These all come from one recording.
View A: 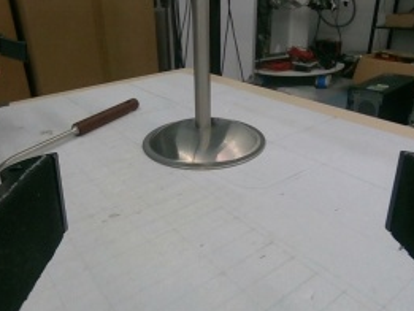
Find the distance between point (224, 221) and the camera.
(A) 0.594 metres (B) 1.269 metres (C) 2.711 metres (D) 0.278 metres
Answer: D
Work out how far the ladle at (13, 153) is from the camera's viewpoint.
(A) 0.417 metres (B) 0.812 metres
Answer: A
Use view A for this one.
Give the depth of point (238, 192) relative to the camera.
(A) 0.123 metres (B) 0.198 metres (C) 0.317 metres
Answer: C
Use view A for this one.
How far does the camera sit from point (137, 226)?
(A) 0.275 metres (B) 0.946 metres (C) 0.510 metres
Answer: A
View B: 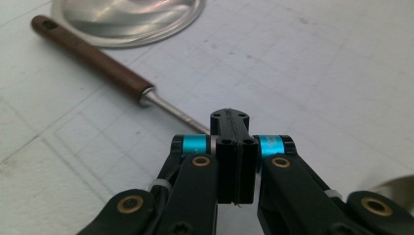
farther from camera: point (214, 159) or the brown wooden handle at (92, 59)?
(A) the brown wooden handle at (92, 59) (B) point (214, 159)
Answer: A
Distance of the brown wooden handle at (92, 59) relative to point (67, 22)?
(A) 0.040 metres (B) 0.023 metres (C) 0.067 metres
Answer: C
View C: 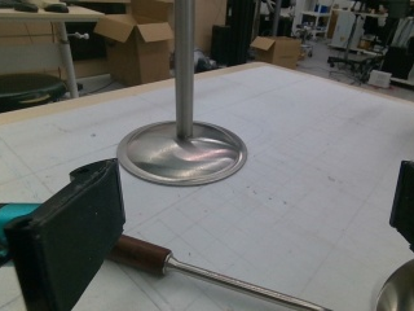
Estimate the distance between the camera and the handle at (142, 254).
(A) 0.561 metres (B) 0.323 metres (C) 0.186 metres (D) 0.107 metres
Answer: C
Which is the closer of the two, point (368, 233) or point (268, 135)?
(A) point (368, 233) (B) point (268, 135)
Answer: A
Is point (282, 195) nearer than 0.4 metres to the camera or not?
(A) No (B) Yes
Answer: B
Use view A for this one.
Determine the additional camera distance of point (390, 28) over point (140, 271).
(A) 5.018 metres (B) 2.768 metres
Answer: B
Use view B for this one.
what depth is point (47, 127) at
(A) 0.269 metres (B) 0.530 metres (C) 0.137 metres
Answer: C
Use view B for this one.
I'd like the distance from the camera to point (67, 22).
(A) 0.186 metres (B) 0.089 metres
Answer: A
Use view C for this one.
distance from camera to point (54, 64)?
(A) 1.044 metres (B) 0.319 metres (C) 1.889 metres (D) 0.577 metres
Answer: C
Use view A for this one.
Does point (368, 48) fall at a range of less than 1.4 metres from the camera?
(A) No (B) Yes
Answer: A
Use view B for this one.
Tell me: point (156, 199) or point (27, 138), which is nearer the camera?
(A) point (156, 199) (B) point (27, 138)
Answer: A
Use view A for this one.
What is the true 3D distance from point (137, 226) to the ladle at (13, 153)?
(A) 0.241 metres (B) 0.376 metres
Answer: A
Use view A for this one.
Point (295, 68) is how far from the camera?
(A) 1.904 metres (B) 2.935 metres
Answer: B
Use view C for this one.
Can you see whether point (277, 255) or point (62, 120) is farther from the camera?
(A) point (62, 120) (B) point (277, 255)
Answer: A
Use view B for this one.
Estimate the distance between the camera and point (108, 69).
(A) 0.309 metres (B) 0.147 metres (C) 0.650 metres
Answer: B
